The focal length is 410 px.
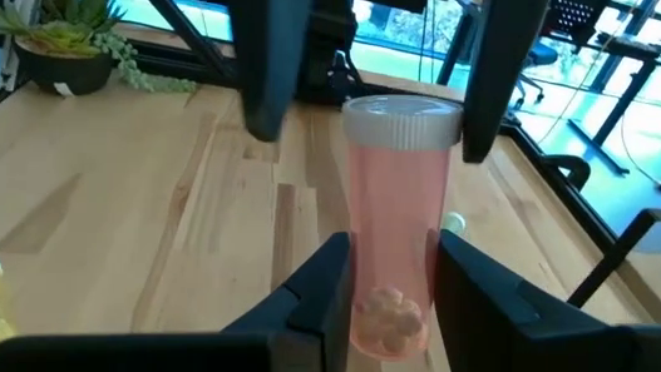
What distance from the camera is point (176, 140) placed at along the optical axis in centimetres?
48.7

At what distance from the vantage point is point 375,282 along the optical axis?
0.095m

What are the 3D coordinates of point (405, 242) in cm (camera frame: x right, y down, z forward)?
(1.7, 1.2, 8.9)

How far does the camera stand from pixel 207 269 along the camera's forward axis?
35.1 cm

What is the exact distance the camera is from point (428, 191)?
0.084m

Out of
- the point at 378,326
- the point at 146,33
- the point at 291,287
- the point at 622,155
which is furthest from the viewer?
the point at 622,155

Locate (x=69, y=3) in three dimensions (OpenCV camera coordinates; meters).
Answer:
(-0.311, -0.219, 0.497)

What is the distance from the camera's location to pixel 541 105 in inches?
130.80

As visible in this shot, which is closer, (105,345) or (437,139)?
(105,345)

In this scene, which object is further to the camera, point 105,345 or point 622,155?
point 622,155

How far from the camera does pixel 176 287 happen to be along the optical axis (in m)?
0.332

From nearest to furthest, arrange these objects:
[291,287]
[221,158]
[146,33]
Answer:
[291,287] → [221,158] → [146,33]

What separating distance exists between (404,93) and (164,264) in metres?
0.516

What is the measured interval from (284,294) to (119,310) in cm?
28.7

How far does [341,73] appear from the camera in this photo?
0.658 m

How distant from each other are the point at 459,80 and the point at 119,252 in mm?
2759

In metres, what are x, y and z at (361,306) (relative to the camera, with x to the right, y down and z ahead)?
(0.008, 0.029, 0.099)

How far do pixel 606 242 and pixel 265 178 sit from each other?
0.429 meters

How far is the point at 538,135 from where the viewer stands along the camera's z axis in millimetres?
2855

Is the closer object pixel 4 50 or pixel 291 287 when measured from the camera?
pixel 291 287

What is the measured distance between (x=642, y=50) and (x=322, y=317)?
9.809 feet

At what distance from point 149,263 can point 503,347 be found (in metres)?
0.335

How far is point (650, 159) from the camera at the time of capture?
2855mm
